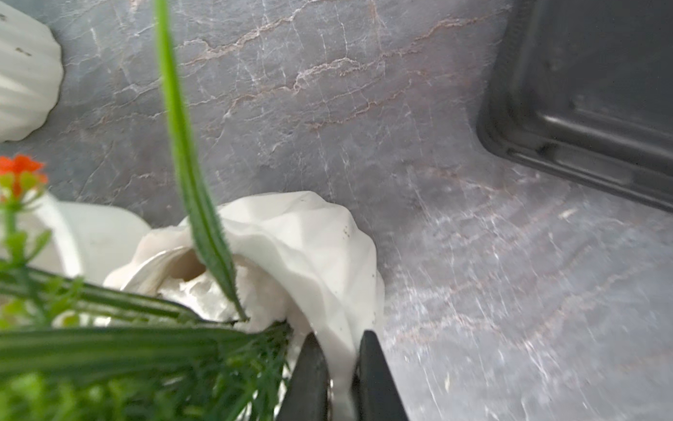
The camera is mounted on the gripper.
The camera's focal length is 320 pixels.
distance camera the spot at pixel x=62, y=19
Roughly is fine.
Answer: The depth is 9 inches.
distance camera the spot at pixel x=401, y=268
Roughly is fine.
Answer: The depth is 7 inches.
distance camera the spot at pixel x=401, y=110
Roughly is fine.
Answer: The depth is 7 inches.
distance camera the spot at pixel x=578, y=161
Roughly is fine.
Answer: The depth is 4 inches.
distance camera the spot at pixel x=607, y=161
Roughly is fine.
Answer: The depth is 4 inches.
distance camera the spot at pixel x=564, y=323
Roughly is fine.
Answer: The depth is 6 inches.
